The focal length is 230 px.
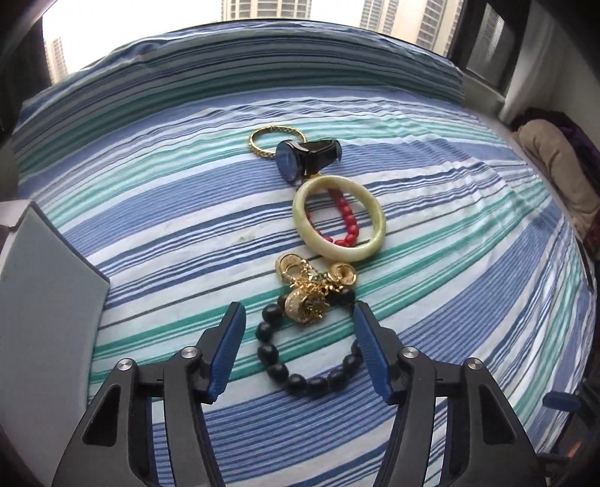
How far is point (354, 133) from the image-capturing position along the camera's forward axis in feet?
0.903

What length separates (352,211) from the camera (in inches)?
7.88

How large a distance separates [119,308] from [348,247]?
18.0 centimetres

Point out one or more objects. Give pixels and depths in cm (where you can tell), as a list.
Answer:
- white box (49,299)
- beige cushion (554,168)
- pale jade bangle (339,219)
- thin gold bangle (267,140)
- black bead bracelet (296,380)
- dark watch (304,159): 18.4 cm

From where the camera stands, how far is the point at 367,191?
192 mm

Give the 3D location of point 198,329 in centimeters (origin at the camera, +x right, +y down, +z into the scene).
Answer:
(-6.6, 5.3, 13.5)

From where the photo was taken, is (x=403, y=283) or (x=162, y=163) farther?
(x=162, y=163)

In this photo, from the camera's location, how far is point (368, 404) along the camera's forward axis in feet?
0.389

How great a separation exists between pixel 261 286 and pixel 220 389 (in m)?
0.090

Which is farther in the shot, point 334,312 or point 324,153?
point 324,153

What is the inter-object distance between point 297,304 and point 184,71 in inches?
15.82

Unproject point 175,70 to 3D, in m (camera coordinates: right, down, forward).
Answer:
(-0.204, -0.295, 0.259)

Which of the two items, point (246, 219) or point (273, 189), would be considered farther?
point (273, 189)

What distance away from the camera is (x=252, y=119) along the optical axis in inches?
10.73

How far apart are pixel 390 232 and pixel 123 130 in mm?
414

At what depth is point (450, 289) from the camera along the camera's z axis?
168 mm

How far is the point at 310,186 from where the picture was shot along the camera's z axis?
0.597 ft

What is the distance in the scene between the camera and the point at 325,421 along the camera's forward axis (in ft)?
0.367
